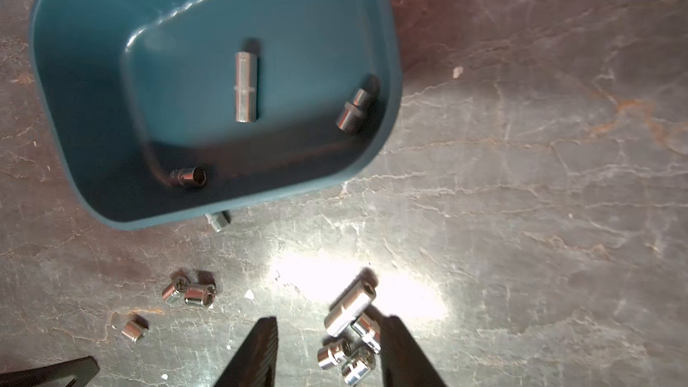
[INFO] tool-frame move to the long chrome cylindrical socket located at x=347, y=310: 1.7 cm to the right, 9.6 cm down, 8.7 cm forward
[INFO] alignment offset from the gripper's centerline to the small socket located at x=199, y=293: 11.6 cm to the left, 11.5 cm down
